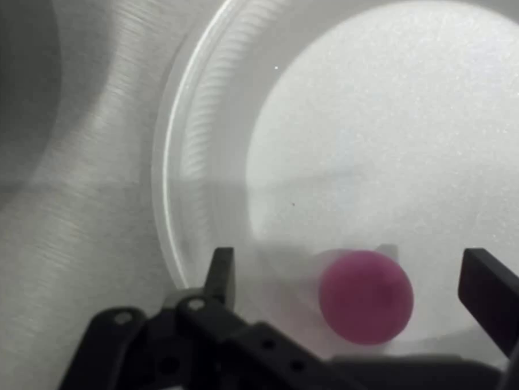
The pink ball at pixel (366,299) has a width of 4.4 centimetres.
